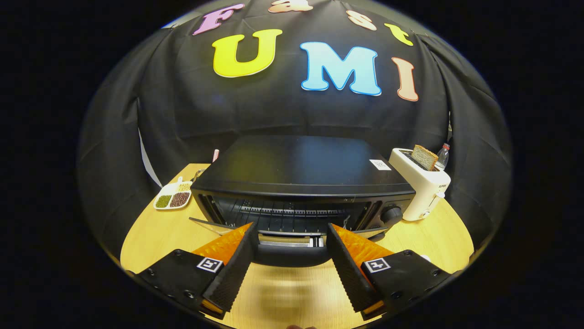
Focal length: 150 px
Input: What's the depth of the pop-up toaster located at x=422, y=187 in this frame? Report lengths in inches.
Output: 10.0 in
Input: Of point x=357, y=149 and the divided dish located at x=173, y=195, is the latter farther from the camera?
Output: Yes
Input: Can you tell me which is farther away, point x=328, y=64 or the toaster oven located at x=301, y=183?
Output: Point x=328, y=64
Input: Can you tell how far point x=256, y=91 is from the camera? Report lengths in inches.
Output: 20.2 in
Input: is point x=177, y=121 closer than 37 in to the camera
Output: Yes
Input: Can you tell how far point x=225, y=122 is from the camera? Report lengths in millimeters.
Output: 554 mm
